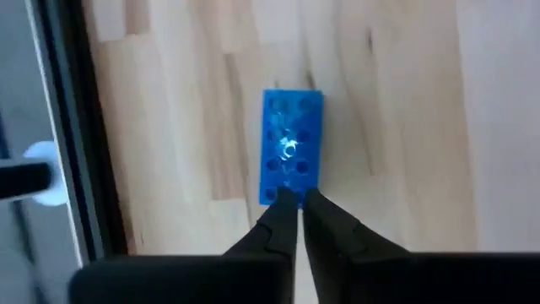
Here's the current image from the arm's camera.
[INFO] distance to pixel column 153, row 34 minus distance to pixel column 287, row 213: 0.097 meters.
[INFO] distance to pixel column 340, row 154 minus distance to pixel column 379, row 238: 0.096 meters.
[INFO] Euclidean distance pixel column 153, row 34 to pixel column 253, row 149: 0.101 meters.
[INFO] est. distance pixel column 422, row 226 to pixel column 379, row 238: 0.111 meters.
[INFO] pixel column 435, row 232 distance from viewpoint: 0.155 meters.
